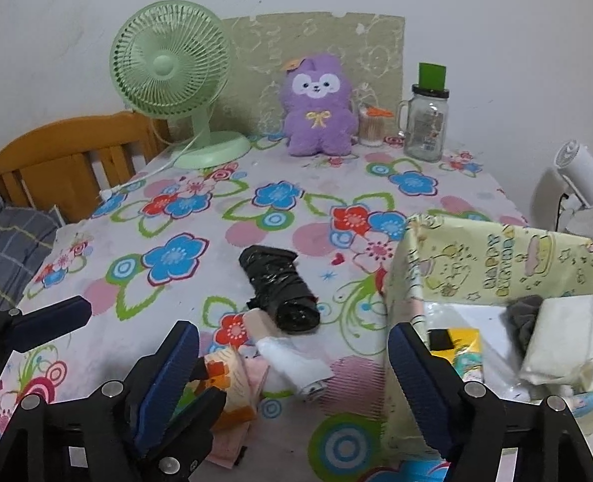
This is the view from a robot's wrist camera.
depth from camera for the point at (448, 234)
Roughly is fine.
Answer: 22 cm
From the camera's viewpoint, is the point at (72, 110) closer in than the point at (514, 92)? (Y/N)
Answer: N
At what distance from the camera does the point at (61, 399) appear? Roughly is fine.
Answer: 19 cm
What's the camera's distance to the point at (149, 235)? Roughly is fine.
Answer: 39 cm
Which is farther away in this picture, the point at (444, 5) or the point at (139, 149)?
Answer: the point at (139, 149)
